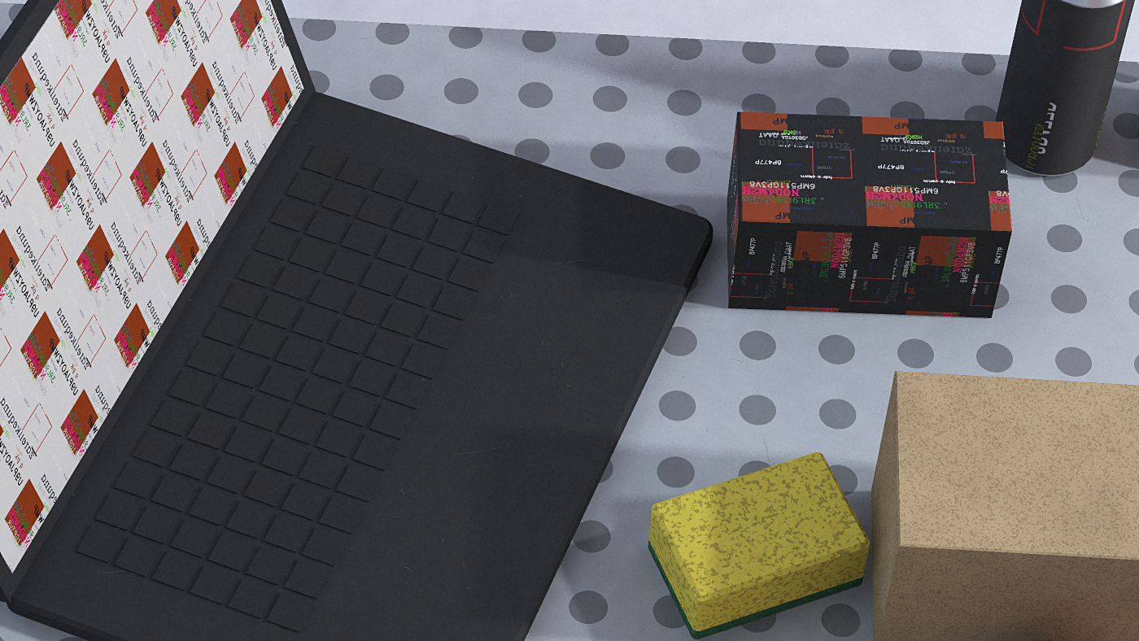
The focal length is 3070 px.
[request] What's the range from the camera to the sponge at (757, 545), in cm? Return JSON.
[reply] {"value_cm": 138}
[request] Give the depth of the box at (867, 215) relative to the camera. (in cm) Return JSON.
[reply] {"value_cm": 146}
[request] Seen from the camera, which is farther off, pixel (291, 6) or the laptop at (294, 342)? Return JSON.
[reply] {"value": "pixel (291, 6)"}
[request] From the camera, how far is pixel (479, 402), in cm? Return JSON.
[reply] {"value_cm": 145}
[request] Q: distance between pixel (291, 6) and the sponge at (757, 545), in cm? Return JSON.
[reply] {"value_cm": 129}
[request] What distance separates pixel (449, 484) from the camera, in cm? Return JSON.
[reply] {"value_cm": 143}
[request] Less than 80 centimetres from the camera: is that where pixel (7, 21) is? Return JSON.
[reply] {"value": false}
